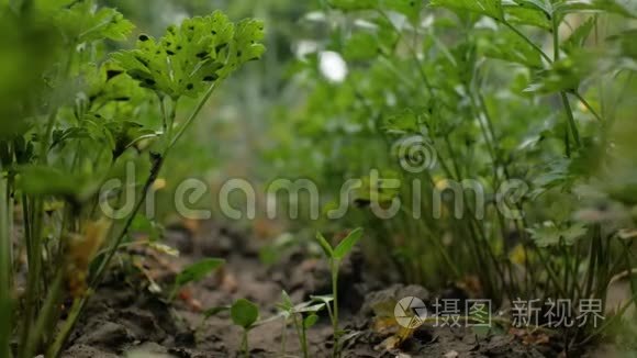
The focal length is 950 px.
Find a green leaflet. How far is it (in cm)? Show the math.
Location: (192, 54)
Opposite edges: (127, 73), (263, 35)
Apparent size = √((263 − 127)² + (73 − 35)²) = 141 px
Physical size ≈ 5.3 cm
Depth = focal length × physical size / apparent size = 950 × 5.3 / 141 = 35.7 cm
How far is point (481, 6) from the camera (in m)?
0.373
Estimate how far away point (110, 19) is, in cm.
35.1
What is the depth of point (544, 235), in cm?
37.8
